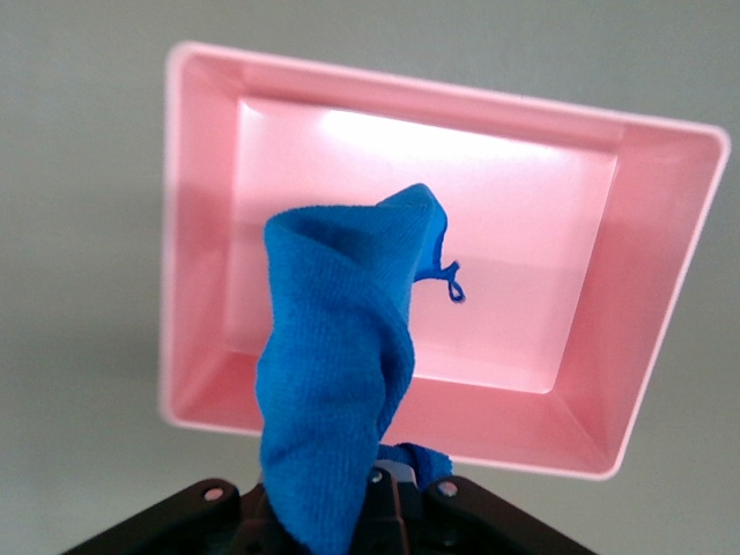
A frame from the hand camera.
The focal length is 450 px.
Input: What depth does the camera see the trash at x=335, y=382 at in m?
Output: 0.11
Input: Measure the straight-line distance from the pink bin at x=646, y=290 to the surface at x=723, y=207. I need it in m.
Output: 0.13
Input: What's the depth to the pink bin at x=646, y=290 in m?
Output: 0.31
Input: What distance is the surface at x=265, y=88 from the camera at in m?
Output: 0.32
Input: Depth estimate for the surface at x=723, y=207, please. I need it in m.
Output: 0.36
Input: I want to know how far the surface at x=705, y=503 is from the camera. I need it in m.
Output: 0.44
